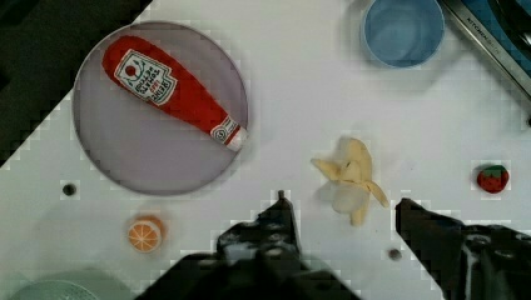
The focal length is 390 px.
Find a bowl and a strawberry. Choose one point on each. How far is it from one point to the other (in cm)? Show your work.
Bowl: at (403, 31), depth ≈ 56.8 cm
Strawberry: at (492, 179), depth ≈ 57.9 cm
Difference in the image plane ≈ 25.7 cm
Depth difference = 57.9 - 56.8 = 1.1 cm
Straight-line distance = √(difference in the image plane² + depth difference²) = √(25.7² + 1.1²) = 25.7 cm
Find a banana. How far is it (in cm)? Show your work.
Position in the image: (350, 179)
Opposite edges: (335, 147), (366, 214)
Apparent size = √((366 - 335)² + (214 - 147)²) = 74 px
Actual size ≈ 11.0 cm
Depth = focal length · actual size / apparent size = 390 · 11.0 / 74 = 58.0 cm
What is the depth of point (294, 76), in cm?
58.2
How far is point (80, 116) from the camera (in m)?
0.561
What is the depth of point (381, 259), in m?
0.575
